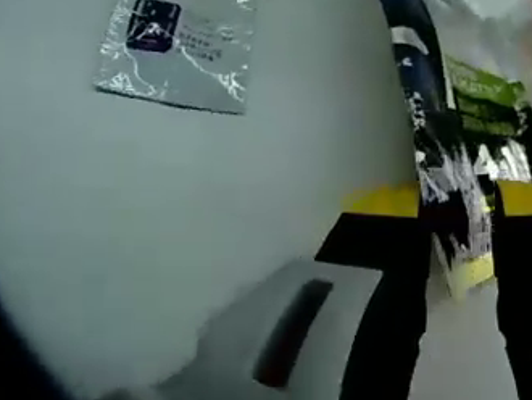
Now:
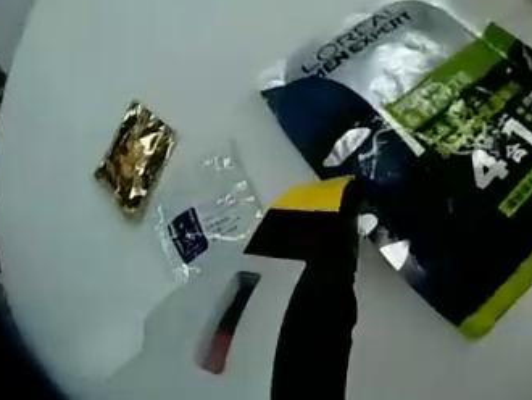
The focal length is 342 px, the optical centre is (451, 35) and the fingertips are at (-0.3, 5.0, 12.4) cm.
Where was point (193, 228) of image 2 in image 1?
[164, 24]
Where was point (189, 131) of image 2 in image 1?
out of view
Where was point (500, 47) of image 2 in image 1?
[518, 100]
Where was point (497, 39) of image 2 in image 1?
[519, 93]
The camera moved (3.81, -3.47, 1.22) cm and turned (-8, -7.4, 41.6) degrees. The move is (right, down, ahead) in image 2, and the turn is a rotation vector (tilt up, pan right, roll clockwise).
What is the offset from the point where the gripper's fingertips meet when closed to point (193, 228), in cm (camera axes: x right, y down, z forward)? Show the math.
Same point in image 1: (164, 24)
Lens distortion: too large to triangulate
Depth by eye ≈ 10.3 cm
Right of the camera ≈ -11.9 cm
Down from the camera ≈ 8.8 cm
From the fingertips = (right, down, depth) - fingertips = (-11.9, 8.8, 10.3) - (-0.3, 5.0, 12.4) = (-11.6, 3.8, -2.1) cm
Between the fingers? no
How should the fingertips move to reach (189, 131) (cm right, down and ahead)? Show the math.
Same point in image 1: out of view, so can't triangulate
Depth by eye ≈ 13.7 cm
Right of the camera ≈ -14.0 cm
Down from the camera ≈ 5.1 cm
From the fingertips = (right, down, depth) - fingertips = (-14.0, 5.1, 13.7) - (-0.3, 5.0, 12.4) = (-13.7, 0.1, 1.3) cm
Between the fingers? no
